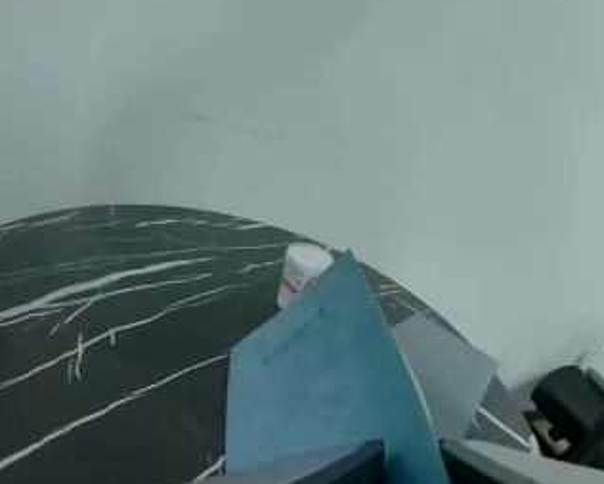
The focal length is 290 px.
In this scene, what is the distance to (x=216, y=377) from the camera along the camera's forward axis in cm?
25.7

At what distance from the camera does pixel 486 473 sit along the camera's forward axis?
0.178 feet

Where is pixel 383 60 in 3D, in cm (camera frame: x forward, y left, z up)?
(53.2, -13.0, 36.3)

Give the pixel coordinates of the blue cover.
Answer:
(322, 395)

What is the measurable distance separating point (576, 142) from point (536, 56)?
258 millimetres

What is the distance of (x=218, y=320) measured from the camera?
33.4cm

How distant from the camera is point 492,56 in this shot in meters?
0.500

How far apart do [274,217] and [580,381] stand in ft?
4.028

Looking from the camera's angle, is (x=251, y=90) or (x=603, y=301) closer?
(x=251, y=90)

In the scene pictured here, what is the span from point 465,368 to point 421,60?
0.584m

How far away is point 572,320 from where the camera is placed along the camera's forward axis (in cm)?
68.8

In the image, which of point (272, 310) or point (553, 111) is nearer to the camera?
point (272, 310)

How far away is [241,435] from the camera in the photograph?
0.177 m

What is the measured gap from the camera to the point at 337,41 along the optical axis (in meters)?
0.528

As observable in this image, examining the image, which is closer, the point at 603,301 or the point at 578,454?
the point at 578,454

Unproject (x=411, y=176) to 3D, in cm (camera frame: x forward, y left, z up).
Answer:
(60.3, -22.8, 14.9)

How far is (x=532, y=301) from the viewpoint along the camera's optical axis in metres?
0.675

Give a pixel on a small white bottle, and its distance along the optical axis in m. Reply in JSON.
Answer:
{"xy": [306, 274], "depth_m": 0.345}

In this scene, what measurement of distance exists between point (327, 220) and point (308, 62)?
0.317 meters
